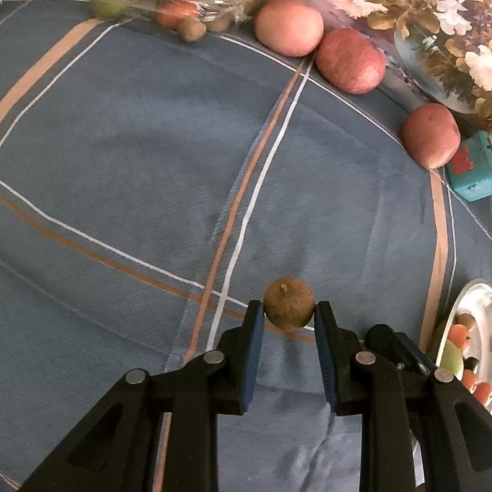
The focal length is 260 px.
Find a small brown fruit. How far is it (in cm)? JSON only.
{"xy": [289, 308], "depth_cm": 11.6}
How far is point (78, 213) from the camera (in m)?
0.12
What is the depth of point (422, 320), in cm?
22.1
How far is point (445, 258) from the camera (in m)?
0.26
